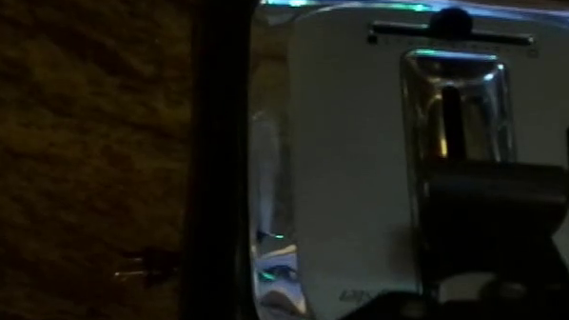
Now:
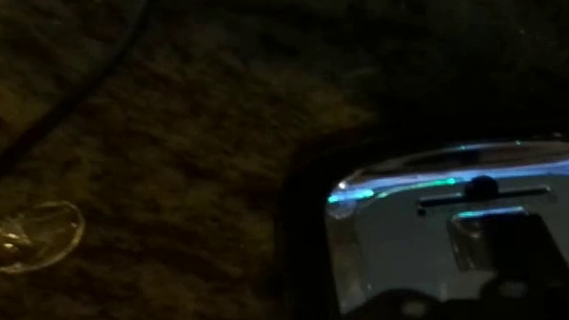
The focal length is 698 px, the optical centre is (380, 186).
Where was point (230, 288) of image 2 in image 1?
[139, 88]
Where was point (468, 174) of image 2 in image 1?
[439, 3]
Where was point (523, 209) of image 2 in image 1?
[497, 58]
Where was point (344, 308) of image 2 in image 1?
[256, 140]
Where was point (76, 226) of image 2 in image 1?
out of view
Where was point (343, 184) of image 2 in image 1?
out of view
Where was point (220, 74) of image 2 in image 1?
out of view
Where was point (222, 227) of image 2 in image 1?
[133, 13]
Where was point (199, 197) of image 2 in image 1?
out of view
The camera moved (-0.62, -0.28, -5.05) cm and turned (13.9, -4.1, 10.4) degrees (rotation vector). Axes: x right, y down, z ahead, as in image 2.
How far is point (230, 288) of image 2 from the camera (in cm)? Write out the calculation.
In image 1: (139, 88)
Lens distortion: small
With the camera's turn undone = (139, 88) rotated by (-13.9, 4.1, -10.4) degrees = (195, 298)
Parallax in x = 195 - 230 = -35 px
Pixels from centre = 195 - 380 = -185 px
Depth = (focal length * move right - pixels from centre * move ahead) / parallax = (698 * (-0.62) - (-185) * (-5.05)) / (-35) = (-432.76 - 934.25) / (-35) = -1367.01 / (-35) = 39.1 cm
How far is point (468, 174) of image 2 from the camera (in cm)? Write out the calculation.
In image 1: (439, 3)
Lens distortion: small
With the camera's turn undone = (439, 3) rotated by (-13.9, 4.1, -10.4) degrees = (469, 163)
Parallax in y = 163 - 174 = -11 px
Pixels from centre = 163 - 186 = -23 px
Depth = (focal length * move down - pixels from centre * move ahead) / parallax = (698 * (-0.28) - (-23) * (-5.05)) / (-11) = (-195.44 - 116.15) / (-11) = -311.59 / (-11) = 28.3 cm
